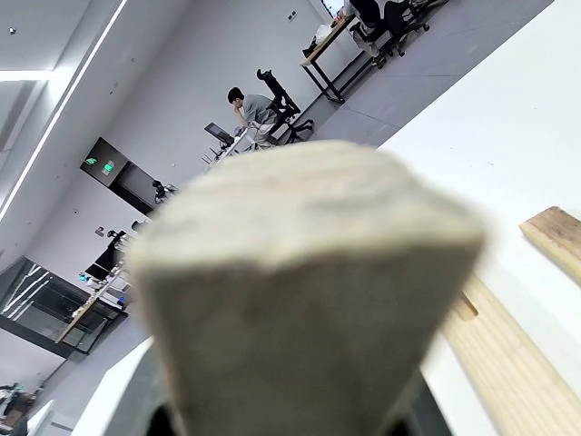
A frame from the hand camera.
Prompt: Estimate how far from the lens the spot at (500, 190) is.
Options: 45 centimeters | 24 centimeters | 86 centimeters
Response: 24 centimeters

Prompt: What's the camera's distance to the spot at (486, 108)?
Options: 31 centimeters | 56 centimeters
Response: 31 centimeters

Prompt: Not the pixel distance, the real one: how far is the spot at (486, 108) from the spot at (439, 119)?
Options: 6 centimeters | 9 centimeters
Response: 6 centimeters

